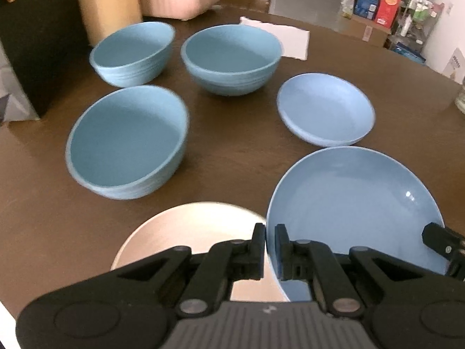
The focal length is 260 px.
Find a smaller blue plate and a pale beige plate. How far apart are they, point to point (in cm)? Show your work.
Smaller blue plate: pixel (325, 109), depth ≈ 39.3 cm
Pale beige plate: pixel (188, 233), depth ≈ 25.8 cm
Gap in the image plane ≈ 23.2 cm
Depth gap = 39.3 - 25.8 = 13.5 cm
Straight-line distance = sqrt(gap in the image plane^2 + depth gap^2) = sqrt(23.2^2 + 13.5^2) = 26.8 cm
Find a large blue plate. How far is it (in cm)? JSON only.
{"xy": [356, 205], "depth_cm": 19.4}
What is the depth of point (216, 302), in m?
0.060
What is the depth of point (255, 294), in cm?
23.8
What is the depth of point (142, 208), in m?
0.280
